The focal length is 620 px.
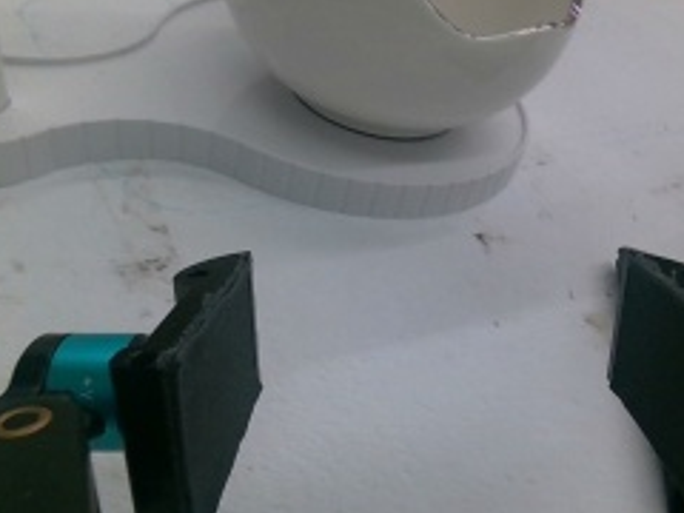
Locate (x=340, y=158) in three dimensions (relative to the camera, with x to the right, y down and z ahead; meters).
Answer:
(0.000, -0.036, 0.230)

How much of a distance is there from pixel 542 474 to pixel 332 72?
140mm

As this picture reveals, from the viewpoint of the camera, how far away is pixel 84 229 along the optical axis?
19.5 centimetres

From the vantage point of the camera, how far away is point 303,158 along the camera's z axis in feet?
0.73

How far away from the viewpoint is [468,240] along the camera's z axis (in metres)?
0.23

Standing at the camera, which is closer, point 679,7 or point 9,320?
point 9,320

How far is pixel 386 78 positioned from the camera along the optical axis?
203 millimetres

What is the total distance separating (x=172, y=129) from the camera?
222 millimetres

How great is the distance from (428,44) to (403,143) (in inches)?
2.32

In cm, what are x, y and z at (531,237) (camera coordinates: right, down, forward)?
(7.5, -0.7, 24.1)

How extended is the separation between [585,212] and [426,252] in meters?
0.09

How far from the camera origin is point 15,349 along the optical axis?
159 millimetres

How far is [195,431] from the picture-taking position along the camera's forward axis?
77 mm

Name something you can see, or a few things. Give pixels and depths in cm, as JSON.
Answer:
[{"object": "white bowl", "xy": [406, 35], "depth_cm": 19.0}]

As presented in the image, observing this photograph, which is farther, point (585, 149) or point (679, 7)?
point (679, 7)

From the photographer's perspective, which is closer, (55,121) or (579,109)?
(55,121)

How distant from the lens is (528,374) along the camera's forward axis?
187 mm

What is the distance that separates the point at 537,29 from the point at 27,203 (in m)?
0.17
